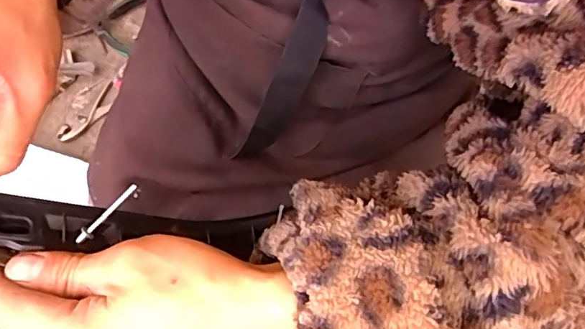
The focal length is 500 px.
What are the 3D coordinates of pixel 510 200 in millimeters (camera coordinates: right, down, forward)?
(102, 17, 236)

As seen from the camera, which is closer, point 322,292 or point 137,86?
point 322,292

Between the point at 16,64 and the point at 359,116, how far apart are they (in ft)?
1.121

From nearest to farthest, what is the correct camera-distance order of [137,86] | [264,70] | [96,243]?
[96,243] < [264,70] < [137,86]

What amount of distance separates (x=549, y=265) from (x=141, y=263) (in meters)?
0.184

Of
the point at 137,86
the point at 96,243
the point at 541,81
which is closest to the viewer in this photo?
the point at 541,81

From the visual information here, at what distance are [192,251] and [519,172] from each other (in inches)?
6.41

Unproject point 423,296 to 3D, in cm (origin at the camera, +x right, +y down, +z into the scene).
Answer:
(5.6, 5.6, 21.5)

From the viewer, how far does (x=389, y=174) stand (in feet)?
0.960

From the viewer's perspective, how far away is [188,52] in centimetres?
54.6

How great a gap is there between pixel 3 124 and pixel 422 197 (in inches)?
7.90

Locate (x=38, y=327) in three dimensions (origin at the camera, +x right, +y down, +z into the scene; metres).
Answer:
(-0.109, 0.070, 0.210)

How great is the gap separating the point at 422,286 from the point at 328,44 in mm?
262

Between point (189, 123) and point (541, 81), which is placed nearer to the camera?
point (541, 81)

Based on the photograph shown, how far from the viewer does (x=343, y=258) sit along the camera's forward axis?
0.218m

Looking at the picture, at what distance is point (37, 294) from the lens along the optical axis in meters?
0.219

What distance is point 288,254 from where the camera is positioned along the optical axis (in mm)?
231

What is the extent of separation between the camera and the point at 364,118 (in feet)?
1.618

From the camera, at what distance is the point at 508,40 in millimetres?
266

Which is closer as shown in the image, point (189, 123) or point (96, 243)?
point (96, 243)

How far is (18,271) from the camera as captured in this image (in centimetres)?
23.1

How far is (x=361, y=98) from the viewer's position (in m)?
0.469

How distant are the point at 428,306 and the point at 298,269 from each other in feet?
0.190
